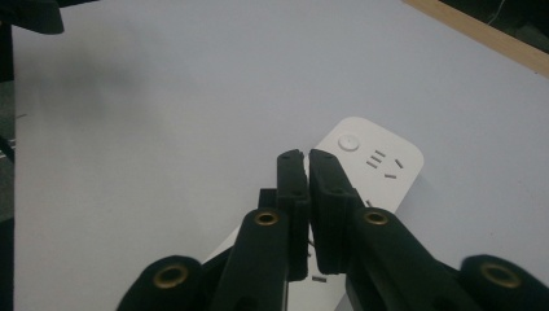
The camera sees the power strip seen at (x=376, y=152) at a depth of 20.1 cm.
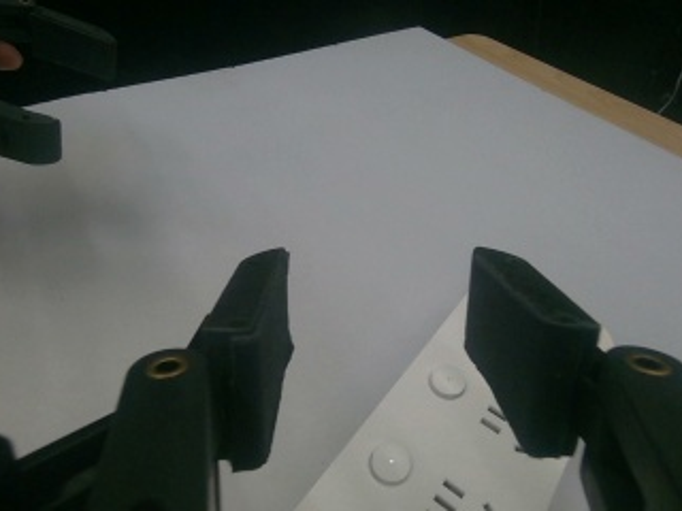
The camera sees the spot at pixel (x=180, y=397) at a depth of 6.2 cm.
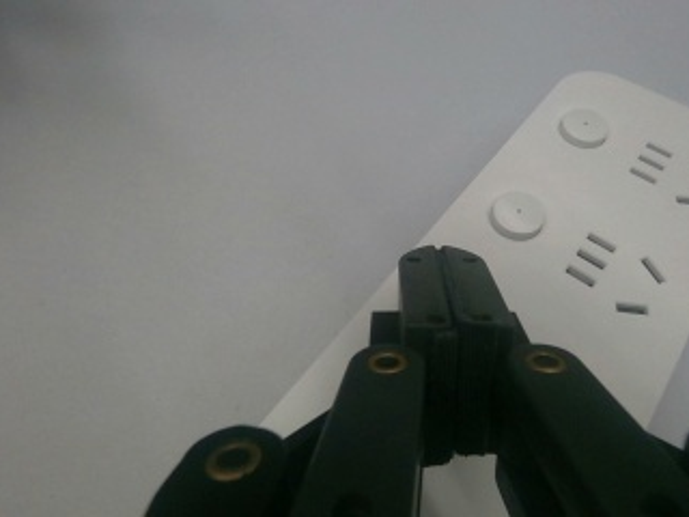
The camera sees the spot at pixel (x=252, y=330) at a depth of 14.8 cm.
